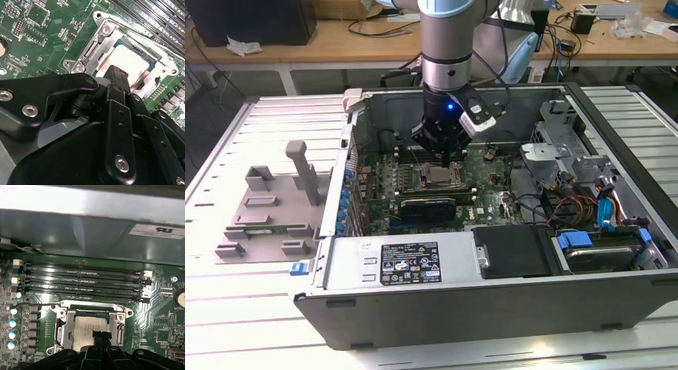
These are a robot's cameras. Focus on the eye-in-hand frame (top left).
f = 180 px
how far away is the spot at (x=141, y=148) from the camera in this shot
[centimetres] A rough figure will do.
9

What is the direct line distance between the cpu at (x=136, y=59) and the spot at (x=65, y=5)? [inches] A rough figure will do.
3

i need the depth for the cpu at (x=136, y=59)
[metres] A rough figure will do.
0.17

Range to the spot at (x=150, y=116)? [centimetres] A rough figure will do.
12

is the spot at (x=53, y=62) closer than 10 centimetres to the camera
Nope

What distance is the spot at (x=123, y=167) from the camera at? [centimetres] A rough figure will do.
6

